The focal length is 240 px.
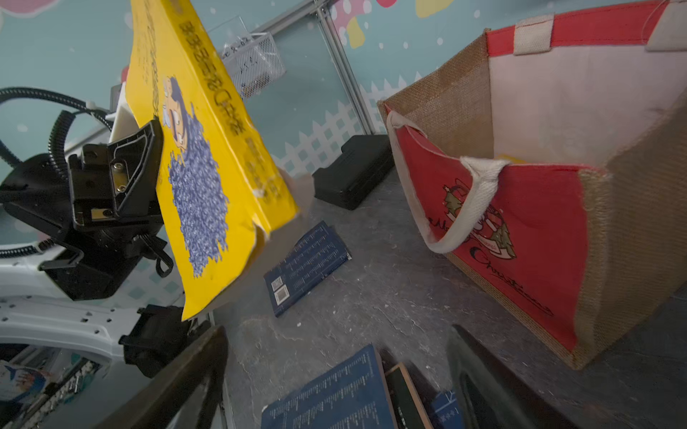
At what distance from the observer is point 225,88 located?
0.09 m

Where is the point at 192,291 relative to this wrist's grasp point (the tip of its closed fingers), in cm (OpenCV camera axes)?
(-9.7, 0.1, 6.4)

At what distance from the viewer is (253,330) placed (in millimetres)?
483

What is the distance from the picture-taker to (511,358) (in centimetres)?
27.1

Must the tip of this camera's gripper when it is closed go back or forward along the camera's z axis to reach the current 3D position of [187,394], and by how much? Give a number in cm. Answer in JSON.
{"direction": "back", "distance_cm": 2.2}

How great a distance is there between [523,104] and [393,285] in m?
0.32

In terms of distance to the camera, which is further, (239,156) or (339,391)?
(339,391)

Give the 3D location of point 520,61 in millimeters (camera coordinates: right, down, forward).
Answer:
(239, -178, 313)

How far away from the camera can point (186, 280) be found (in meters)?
0.17

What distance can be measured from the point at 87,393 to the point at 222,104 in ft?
2.87

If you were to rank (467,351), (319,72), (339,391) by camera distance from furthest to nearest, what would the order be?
(319,72), (339,391), (467,351)

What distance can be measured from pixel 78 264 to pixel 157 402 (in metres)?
0.33

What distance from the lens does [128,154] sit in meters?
0.20

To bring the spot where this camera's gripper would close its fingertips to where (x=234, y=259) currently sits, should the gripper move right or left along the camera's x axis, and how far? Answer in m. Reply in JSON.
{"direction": "left", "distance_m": 0.044}

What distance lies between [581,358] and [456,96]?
1.012 ft

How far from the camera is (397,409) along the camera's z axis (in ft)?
0.86

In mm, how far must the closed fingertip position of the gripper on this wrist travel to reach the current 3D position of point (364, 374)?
254

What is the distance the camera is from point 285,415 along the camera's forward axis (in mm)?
321

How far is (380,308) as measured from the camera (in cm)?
38.8

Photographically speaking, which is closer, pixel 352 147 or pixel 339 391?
pixel 339 391

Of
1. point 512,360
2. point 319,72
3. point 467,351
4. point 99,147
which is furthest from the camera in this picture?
point 319,72

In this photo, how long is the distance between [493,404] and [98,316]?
1.711 feet

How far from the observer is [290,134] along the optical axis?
78.4 centimetres

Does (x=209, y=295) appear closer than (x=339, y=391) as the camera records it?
Yes

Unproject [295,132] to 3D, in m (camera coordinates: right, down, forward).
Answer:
(-0.140, -0.232, 0.792)

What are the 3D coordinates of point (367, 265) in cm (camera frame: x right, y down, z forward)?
(5.7, 10.4, 46.4)

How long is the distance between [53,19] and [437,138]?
759mm
